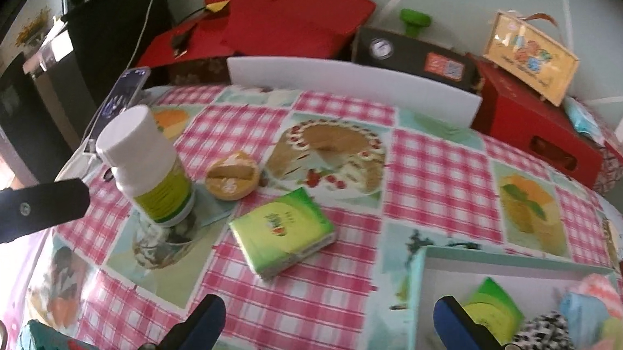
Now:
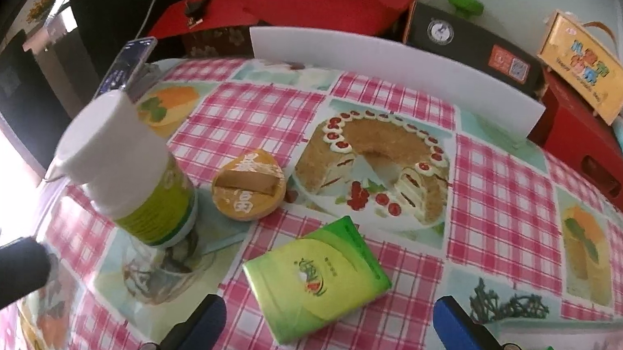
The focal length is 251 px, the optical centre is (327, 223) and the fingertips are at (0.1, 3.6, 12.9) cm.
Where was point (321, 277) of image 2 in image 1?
[283, 224]
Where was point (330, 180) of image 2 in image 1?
[292, 169]
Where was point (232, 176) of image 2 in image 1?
[220, 169]
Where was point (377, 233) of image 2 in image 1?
[327, 201]
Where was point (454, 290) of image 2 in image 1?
[392, 238]
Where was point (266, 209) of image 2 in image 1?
[246, 189]
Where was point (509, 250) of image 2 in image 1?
[443, 209]
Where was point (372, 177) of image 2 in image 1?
[324, 165]
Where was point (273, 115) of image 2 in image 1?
[249, 128]
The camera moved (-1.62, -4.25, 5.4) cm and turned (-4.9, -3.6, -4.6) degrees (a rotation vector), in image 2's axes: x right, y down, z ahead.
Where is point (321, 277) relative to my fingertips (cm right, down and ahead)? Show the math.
In image 1: (283, 224)
Lens distortion: small
Without the rotation = (283, 224) rotated by (4.9, 3.6, 4.6) degrees = (300, 200)
Shift in y = 200 - 277 = -77 px
Pixels from centre = 200 - 223 = -23 px
Depth = (focal length · move down - pixels from centre · move ahead) / shift = (251 · (-4.25) - (-23) · 5.4) / (-77) = (-1066.75 - (-124.2)) / (-77) = -942.55 / (-77) = 12.2 cm
Right of the camera = (x - centre x) · depth / focal length = (321 - 327) · 12.2 / 251 = -0.3 cm
Down from the camera = (y - centre y) · depth / focal length = (277 - 223) · 12.2 / 251 = 2.6 cm
From the fingertips = (right, down, depth) - fingertips = (-0.3, 2.6, 12.2) - (0.1, 3.6, 12.9) = (-0.4, -1.0, -0.7) cm
Is that point where the fingertips would close? maybe
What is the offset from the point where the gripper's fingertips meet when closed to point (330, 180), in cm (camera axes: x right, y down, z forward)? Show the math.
In image 1: (292, 169)
Lens distortion: small
Without the rotation = (292, 169) rotated by (4.9, 3.6, 4.6) degrees = (313, 144)
Shift in y = 144 - 180 = -36 px
Pixels from centre = 144 - 223 = -79 px
Depth = (focal length · move down - pixels from centre · move ahead) / shift = (251 · (-4.25) - (-79) · 5.4) / (-36) = (-1066.75 - (-426.6)) / (-36) = -640.15 / (-36) = 17.8 cm
Right of the camera = (x - centre x) · depth / focal length = (330 - 327) · 17.8 / 251 = 0.2 cm
Down from the camera = (y - centre y) · depth / focal length = (180 - 223) · 17.8 / 251 = -3.0 cm
From the fingertips = (right, down, depth) - fingertips = (0.2, -3.0, 17.8) - (0.1, 3.6, 12.9) = (0.1, -6.6, 4.9) cm
Is that point where the fingertips would close? no
